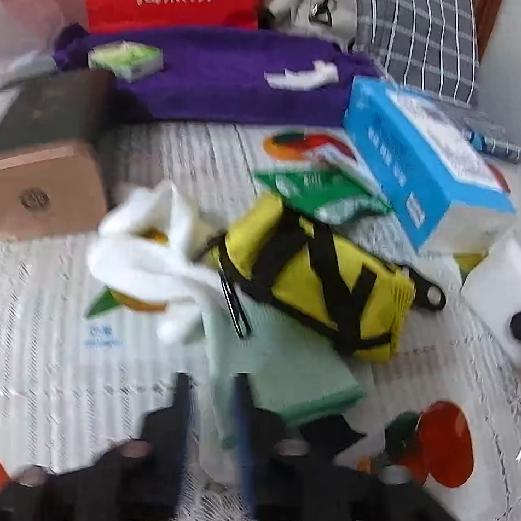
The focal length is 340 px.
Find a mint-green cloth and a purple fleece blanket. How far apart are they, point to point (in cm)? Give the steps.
Mint-green cloth: pixel (302, 381), depth ≈ 13.7 cm
Purple fleece blanket: pixel (214, 72), depth ≈ 31.7 cm
Difference in the image plane ≈ 29.1 cm
Depth difference = 31.7 - 13.7 = 18.0 cm
Total distance = sqrt(difference in the image plane^2 + depth difference^2) = sqrt(29.1^2 + 18.0^2) = 34.2 cm
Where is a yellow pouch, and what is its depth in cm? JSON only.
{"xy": [281, 257], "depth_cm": 15.3}
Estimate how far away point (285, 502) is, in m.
0.063
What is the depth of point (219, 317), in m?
0.137
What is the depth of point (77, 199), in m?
0.174
